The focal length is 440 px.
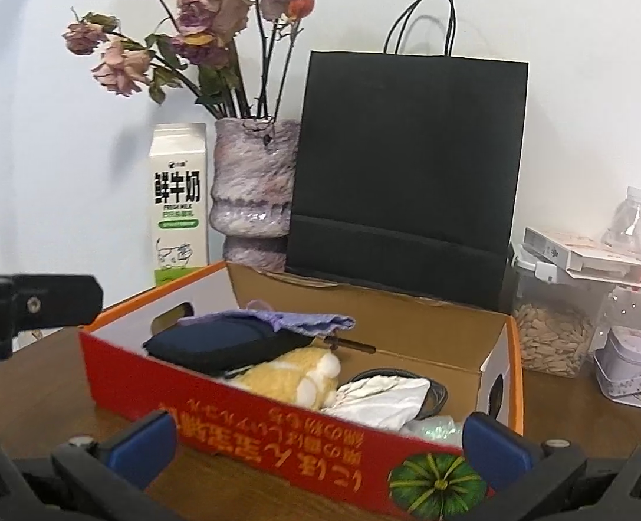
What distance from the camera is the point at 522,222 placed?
1.704ft

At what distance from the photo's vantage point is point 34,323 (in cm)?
12.3

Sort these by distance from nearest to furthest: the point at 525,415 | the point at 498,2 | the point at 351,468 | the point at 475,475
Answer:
the point at 475,475
the point at 351,468
the point at 525,415
the point at 498,2

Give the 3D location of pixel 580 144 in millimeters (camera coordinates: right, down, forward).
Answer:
(322, -154, 467)

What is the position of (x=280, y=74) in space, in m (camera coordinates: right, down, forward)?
(-0.058, -0.276, 0.605)

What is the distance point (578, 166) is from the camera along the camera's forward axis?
0.474 metres

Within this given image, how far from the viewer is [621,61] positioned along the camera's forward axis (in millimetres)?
415

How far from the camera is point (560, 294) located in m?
0.417

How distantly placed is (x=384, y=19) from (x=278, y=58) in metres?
0.167

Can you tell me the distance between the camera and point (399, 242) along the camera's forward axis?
47.7 centimetres

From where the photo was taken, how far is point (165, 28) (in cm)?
67.1

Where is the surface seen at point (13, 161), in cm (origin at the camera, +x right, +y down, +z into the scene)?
(-80.5, -28.7, 93.2)

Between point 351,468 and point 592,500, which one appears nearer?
point 592,500

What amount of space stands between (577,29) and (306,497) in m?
0.591

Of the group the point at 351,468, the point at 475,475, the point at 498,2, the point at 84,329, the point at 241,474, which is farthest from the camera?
the point at 498,2

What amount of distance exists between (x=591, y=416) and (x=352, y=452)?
280 mm

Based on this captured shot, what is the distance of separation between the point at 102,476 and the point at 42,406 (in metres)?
0.334

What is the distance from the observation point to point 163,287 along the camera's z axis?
410mm

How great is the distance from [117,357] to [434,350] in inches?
12.12

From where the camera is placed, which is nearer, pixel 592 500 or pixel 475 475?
pixel 592 500

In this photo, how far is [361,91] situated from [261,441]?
37.6 cm

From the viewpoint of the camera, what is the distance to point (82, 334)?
12.07 inches

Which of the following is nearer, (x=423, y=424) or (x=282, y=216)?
(x=423, y=424)
